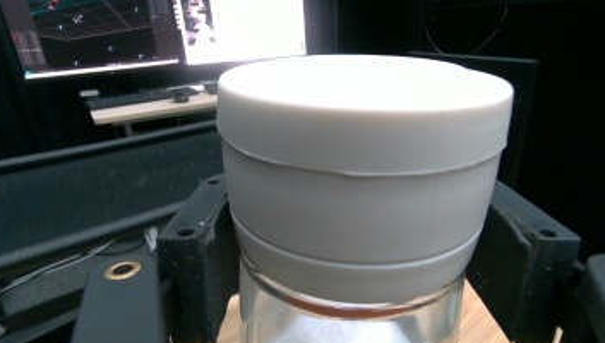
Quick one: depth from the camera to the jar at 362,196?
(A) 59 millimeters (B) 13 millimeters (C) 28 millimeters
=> (A)
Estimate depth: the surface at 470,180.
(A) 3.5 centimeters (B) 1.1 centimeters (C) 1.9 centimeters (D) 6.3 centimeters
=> (D)
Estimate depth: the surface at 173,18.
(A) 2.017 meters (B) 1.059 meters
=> (A)
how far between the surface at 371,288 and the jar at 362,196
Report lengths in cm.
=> 1.9 centimeters.
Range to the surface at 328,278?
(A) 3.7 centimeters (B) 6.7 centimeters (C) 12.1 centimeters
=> (B)
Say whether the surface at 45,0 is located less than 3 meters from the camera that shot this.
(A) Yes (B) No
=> (A)
